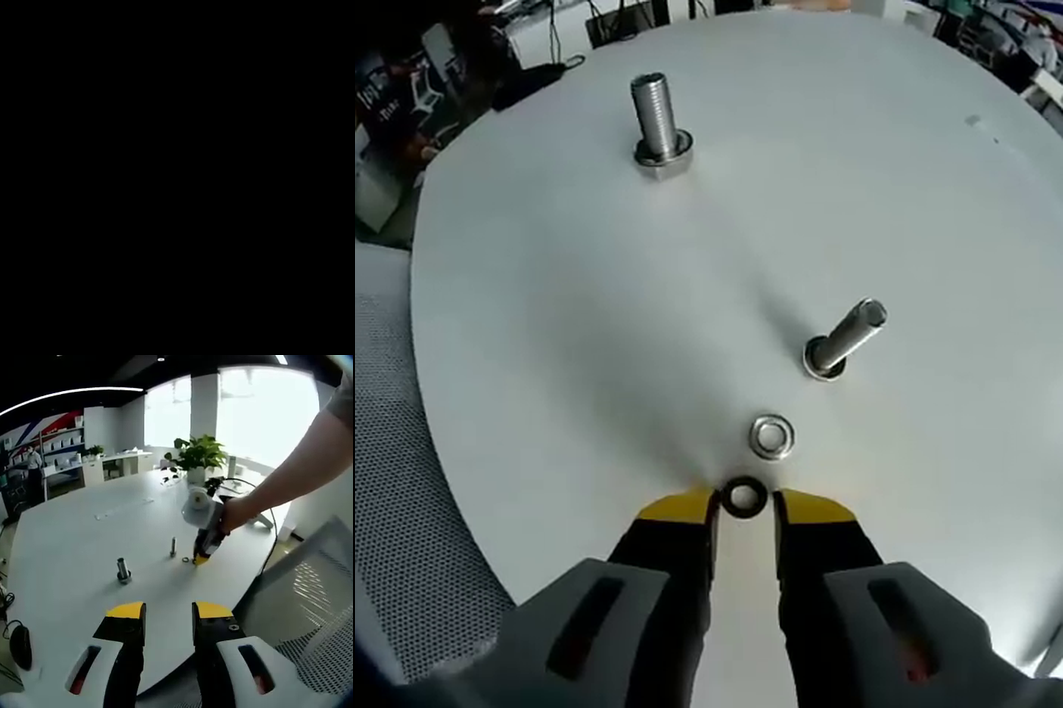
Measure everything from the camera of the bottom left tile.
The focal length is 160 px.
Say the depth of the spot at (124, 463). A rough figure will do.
3.33 m
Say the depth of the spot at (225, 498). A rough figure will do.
0.32 m
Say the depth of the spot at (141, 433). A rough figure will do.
3.91 m
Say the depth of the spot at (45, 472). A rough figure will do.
1.75 m
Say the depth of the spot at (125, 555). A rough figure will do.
0.41 m
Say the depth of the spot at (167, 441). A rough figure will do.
3.41 m
